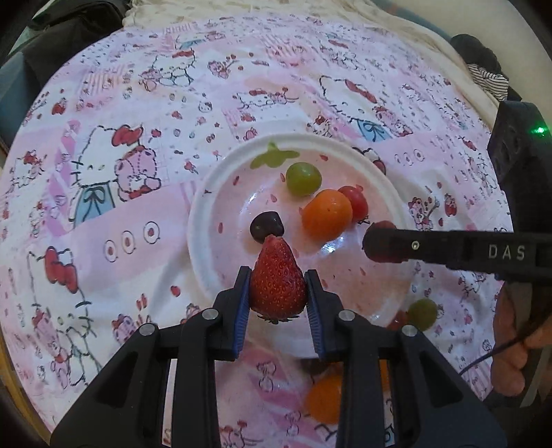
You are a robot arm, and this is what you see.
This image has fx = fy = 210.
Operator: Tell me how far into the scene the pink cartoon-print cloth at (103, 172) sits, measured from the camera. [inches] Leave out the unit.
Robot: 5.8
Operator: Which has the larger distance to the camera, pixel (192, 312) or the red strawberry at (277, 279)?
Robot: pixel (192, 312)
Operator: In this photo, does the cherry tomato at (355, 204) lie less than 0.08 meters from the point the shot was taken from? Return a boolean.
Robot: false
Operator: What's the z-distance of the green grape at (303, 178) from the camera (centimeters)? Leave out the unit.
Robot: 18.0
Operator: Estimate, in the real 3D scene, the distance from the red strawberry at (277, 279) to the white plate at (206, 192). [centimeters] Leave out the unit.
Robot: 9.7
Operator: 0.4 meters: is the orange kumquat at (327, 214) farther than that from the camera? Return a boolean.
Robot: false
